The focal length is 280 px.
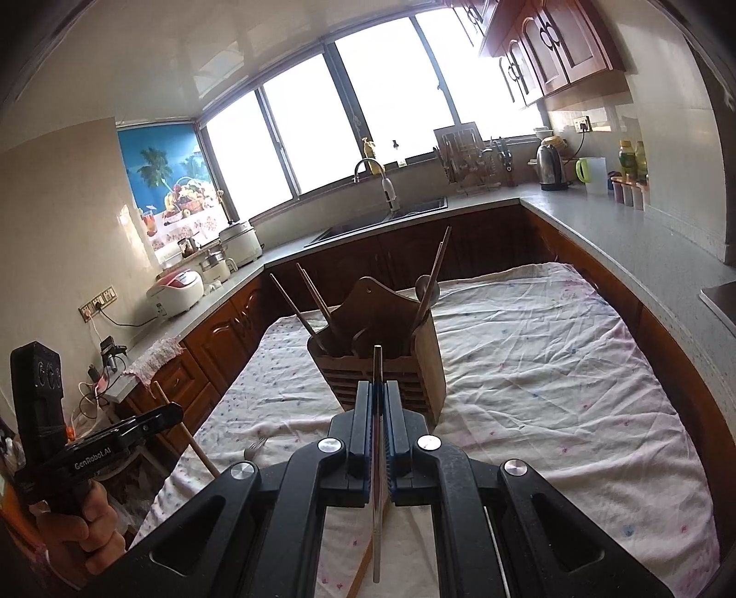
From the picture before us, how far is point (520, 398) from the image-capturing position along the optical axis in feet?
1.063

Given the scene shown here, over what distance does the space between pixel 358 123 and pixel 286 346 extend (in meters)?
1.749

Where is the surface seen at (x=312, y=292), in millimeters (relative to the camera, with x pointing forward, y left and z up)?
(391, 86, 33)

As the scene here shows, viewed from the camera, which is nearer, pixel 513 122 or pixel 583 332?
pixel 583 332

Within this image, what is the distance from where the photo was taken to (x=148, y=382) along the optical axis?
77.7 cm

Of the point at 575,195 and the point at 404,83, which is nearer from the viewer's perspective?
the point at 575,195

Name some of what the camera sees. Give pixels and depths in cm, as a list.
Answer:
- thin metal chopstick (376, 363): 14.0 cm

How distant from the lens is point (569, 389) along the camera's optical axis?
29.6 cm

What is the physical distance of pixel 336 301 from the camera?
158.8 centimetres

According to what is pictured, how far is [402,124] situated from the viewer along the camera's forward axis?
1.624 meters

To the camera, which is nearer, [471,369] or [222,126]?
[471,369]

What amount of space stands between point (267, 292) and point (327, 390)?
1.253 metres

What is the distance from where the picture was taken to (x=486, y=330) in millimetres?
470

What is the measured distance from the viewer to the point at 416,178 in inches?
64.92

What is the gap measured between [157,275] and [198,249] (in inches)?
16.02

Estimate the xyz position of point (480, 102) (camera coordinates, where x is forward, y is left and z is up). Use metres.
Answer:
(1.413, -0.714, 1.441)

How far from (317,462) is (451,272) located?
1.358 metres

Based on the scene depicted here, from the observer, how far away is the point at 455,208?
1204 mm
